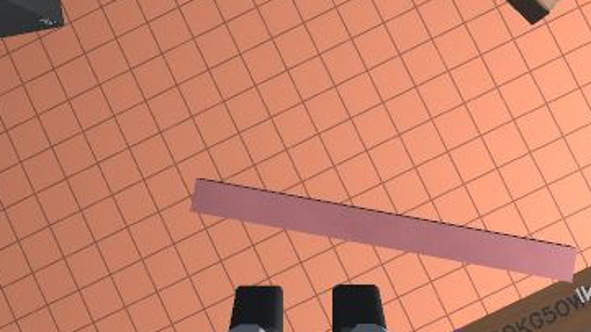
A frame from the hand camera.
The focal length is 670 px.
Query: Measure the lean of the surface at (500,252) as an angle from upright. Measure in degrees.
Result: 90 degrees
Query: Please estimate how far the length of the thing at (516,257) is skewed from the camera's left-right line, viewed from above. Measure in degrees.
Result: 10 degrees
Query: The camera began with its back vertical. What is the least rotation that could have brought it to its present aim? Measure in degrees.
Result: 86 degrees
